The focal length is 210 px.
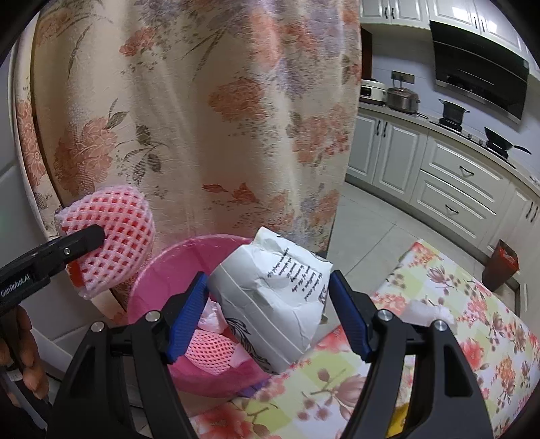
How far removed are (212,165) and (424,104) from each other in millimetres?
2093

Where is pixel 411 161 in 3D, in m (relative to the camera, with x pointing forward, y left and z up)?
(1.279, -1.094, 0.468)

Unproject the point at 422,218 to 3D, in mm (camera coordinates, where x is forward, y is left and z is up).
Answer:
(1380, -1267, 32)

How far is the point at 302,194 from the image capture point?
1.550 feet

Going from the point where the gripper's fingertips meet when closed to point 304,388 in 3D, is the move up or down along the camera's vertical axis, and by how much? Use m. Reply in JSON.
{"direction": "down", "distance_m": 0.182}

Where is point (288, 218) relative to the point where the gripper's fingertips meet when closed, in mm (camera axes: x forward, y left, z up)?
(298, -38, 43)

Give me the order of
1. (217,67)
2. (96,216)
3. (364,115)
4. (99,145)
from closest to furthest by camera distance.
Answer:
(96,216) → (99,145) → (217,67) → (364,115)

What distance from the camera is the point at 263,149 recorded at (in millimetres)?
305

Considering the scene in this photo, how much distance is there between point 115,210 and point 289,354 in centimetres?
16.2

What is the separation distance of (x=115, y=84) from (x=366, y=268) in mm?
1295

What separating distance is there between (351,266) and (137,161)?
1167 millimetres

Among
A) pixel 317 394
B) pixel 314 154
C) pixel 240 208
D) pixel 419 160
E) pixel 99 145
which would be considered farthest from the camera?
pixel 419 160

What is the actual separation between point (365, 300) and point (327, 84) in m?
0.42

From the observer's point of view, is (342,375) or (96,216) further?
(342,375)

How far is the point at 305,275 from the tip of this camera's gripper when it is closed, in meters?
0.03

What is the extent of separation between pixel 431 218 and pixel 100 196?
6.147 ft

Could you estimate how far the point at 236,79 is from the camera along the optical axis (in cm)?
23.3

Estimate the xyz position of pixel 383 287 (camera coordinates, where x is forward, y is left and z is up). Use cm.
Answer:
(32.5, -20.8, -11.9)

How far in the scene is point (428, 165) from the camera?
1.17 metres

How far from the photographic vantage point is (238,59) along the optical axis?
21.5cm

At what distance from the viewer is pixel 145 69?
0.18 m

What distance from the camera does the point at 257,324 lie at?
0.09m

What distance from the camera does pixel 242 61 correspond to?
217mm

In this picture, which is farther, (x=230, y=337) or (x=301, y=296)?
(x=230, y=337)

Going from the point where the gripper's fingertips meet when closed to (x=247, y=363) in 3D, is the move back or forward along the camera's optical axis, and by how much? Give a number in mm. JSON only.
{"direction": "forward", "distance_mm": 43}

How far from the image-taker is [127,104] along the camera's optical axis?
18.8cm

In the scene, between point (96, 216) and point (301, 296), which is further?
point (96, 216)
